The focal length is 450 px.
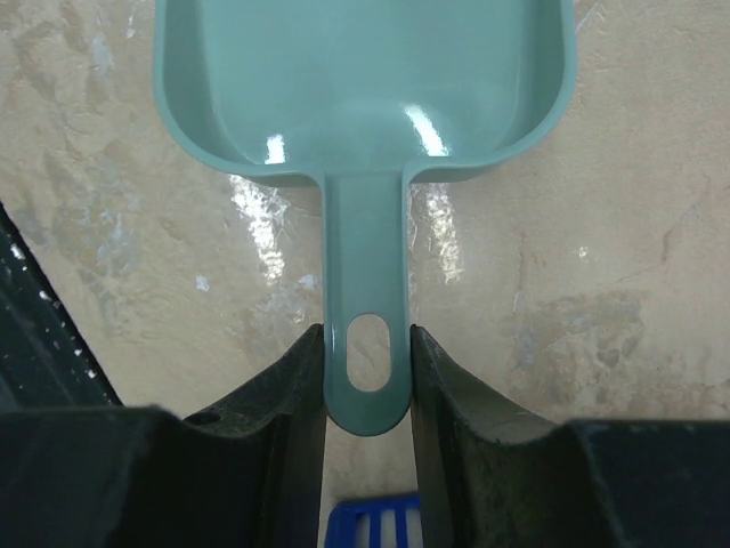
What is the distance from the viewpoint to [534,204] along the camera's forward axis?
22.6cm

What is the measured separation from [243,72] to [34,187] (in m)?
0.12

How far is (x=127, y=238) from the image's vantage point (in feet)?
0.71

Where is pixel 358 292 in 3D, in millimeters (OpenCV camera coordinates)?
(-5, 4, 141)

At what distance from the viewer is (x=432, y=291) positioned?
24.0 cm

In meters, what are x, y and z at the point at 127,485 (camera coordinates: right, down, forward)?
(-0.017, 0.014, 0.031)

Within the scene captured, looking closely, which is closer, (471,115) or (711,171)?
(471,115)

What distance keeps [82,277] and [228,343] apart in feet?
0.26

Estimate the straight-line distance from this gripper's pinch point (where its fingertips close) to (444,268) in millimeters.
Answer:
97

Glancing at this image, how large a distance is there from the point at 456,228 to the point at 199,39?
0.14 metres

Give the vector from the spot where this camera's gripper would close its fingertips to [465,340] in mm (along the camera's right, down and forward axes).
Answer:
(53, 16, 103)

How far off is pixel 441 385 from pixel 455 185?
0.481 feet

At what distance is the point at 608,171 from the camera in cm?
22.3

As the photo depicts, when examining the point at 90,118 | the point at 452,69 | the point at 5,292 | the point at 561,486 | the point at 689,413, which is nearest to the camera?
the point at 561,486

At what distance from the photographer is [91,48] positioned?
0.19m

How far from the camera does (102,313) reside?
23.1 cm

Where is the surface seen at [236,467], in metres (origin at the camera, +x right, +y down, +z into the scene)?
(-0.015, 0.020, 0.047)

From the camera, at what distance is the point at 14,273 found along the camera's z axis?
0.22 metres

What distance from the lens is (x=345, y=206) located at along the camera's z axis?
0.476 ft

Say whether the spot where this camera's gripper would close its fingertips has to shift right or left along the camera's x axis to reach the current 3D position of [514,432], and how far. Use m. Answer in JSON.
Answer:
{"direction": "right", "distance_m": 0.022}

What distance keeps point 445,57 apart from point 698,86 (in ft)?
0.44

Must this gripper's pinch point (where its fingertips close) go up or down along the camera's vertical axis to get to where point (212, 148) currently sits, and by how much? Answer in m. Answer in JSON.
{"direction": "up", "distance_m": 0.066}

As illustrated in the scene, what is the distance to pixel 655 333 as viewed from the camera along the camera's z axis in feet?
0.85

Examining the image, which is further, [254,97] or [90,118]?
[90,118]

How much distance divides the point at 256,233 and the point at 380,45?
0.10 meters

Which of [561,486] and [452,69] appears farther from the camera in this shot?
[452,69]

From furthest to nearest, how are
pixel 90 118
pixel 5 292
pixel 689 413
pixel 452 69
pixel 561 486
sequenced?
1. pixel 689 413
2. pixel 5 292
3. pixel 90 118
4. pixel 452 69
5. pixel 561 486
